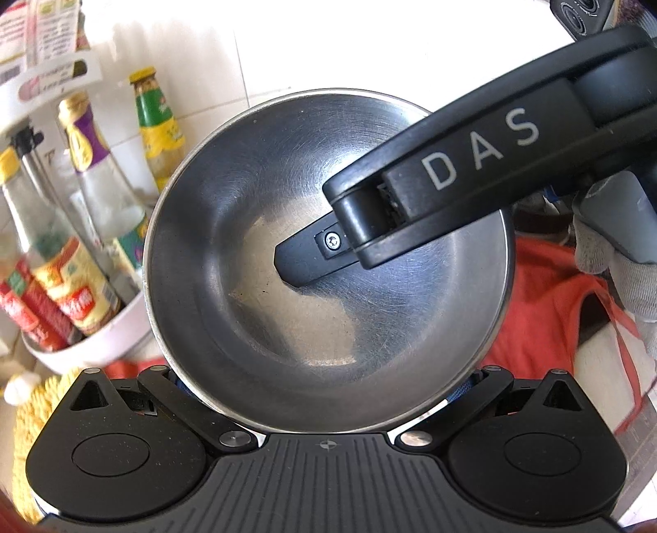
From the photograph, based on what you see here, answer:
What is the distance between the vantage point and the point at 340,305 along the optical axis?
0.119 m

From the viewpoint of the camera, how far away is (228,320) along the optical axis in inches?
4.62

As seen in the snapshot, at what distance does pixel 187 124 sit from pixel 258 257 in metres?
0.439

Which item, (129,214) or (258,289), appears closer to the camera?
(258,289)

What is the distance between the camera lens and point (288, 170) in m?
0.120

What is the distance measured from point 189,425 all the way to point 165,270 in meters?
0.060

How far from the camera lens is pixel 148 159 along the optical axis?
14.57 inches

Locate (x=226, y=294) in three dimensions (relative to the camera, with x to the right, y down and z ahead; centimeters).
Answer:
(-4.1, 0.8, 12.1)

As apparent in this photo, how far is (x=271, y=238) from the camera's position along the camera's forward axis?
0.126 meters

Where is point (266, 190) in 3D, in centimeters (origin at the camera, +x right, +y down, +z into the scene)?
(-2.5, -3.6, 12.2)

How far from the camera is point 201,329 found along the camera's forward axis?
107 mm

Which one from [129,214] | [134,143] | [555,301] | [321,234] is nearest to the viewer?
[321,234]

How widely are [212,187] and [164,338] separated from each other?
0.060m

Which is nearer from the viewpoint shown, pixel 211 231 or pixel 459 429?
pixel 459 429

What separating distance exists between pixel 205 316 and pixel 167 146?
1.260 ft

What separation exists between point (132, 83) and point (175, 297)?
0.401 metres

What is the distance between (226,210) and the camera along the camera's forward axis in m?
0.119

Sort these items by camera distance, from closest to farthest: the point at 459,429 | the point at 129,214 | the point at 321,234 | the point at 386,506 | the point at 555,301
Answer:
1. the point at 386,506
2. the point at 459,429
3. the point at 321,234
4. the point at 555,301
5. the point at 129,214

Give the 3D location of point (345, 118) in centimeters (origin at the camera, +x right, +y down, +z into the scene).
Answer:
(0.7, -5.8, 10.3)

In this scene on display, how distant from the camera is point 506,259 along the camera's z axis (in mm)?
84

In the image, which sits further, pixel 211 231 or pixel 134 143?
pixel 134 143

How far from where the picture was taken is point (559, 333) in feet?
0.758

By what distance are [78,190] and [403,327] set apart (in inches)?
12.72
